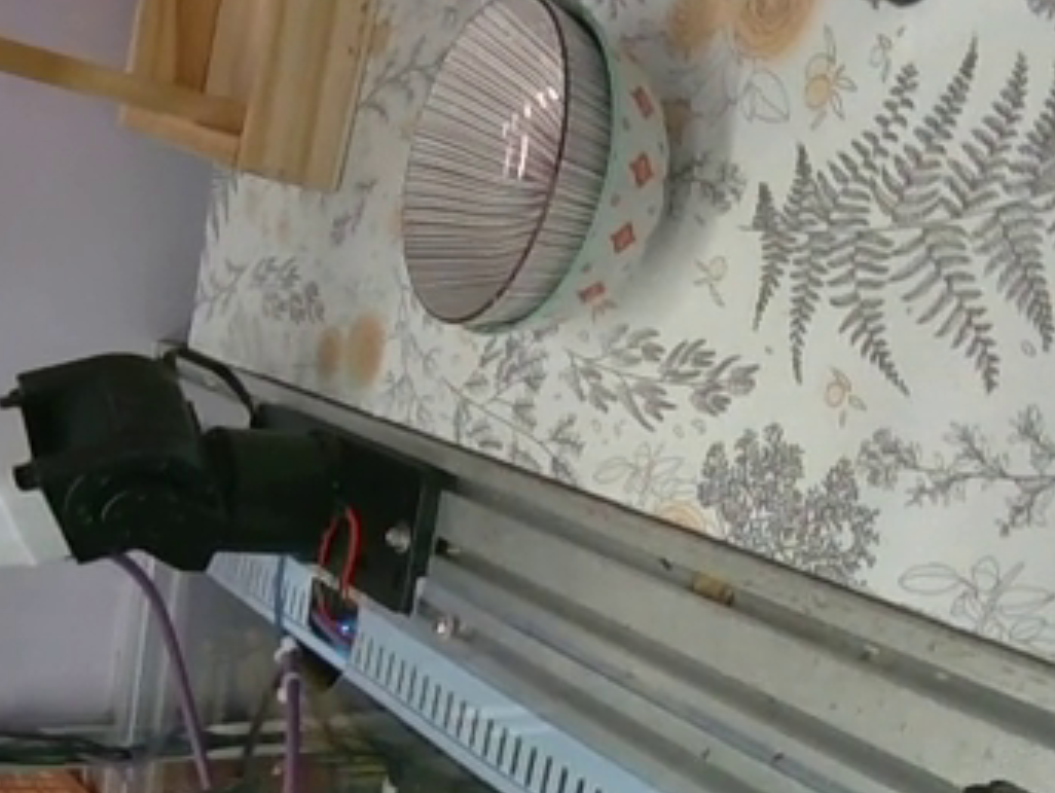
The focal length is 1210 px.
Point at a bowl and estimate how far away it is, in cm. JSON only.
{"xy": [516, 186], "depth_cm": 46.7}
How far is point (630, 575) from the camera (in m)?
0.455
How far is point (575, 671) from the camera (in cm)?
47.4
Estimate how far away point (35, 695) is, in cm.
87.5
